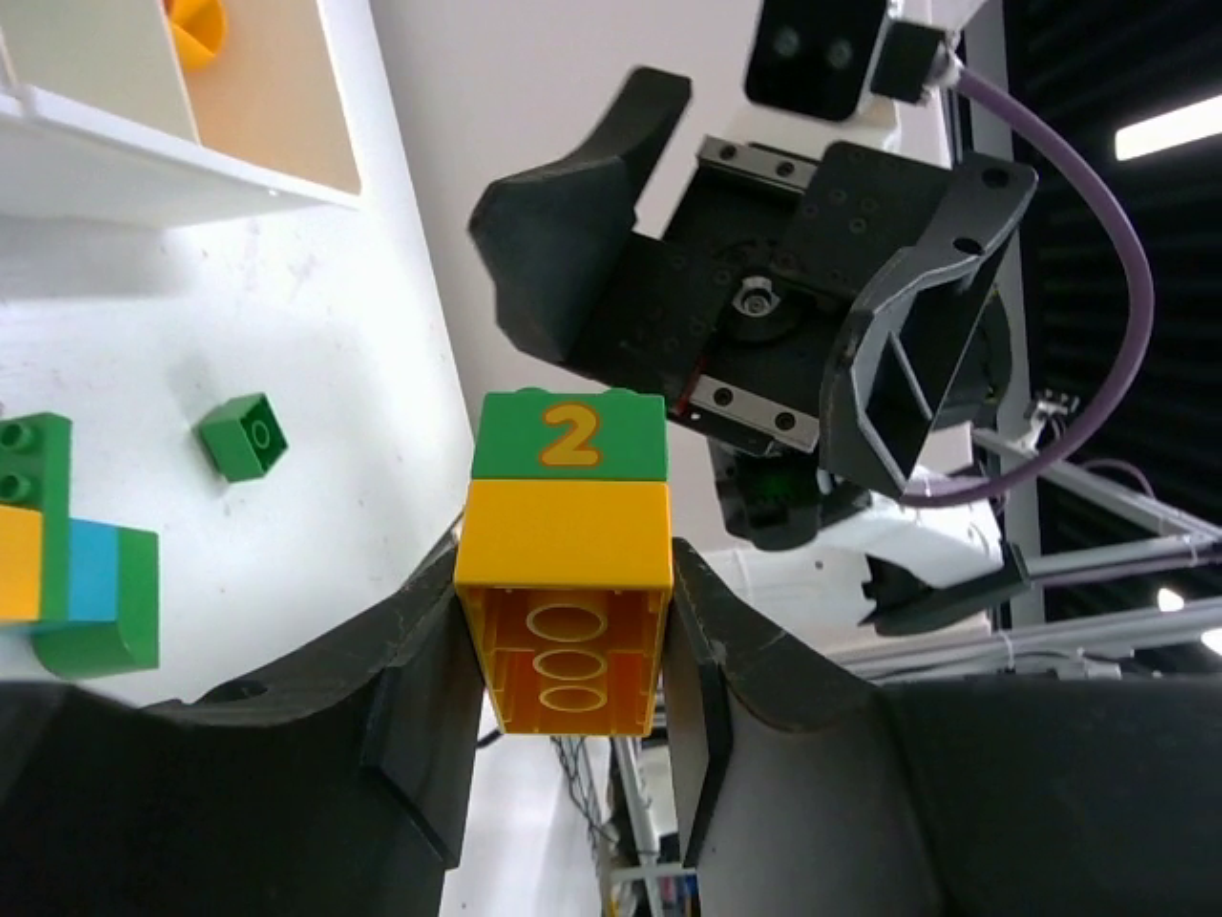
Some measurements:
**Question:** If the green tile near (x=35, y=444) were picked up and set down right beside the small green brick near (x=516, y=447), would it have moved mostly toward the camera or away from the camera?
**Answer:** Toward the camera.

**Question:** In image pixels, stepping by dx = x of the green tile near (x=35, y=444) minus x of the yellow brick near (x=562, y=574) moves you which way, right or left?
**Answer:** Left.

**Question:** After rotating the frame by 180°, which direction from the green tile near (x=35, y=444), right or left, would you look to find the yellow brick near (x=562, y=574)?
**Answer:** Left.

